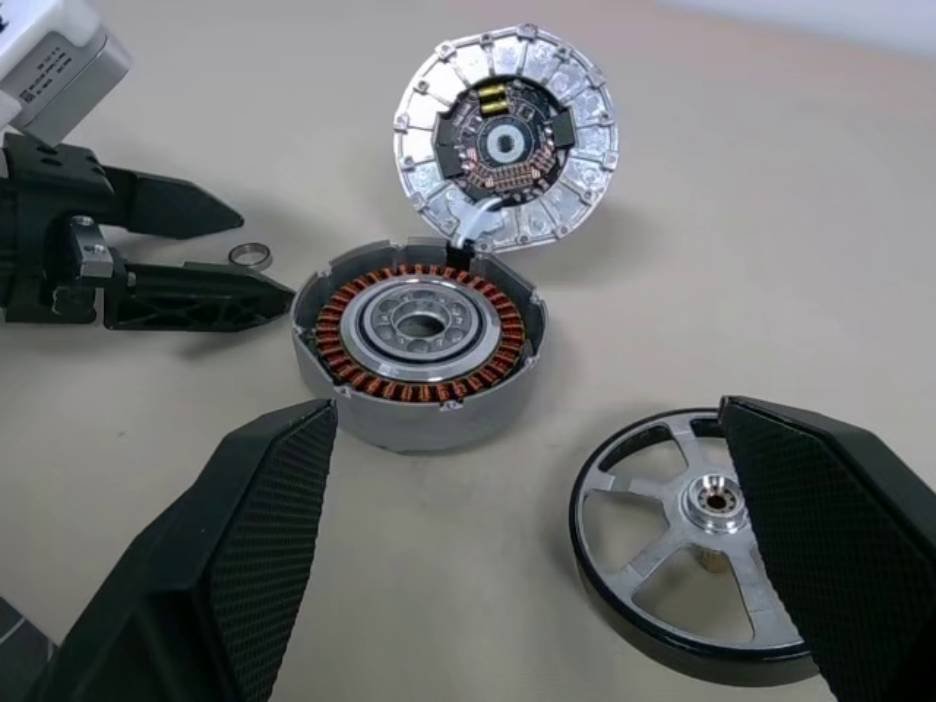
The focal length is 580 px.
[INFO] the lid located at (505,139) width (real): 9.1cm
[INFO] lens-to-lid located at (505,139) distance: 24.2cm
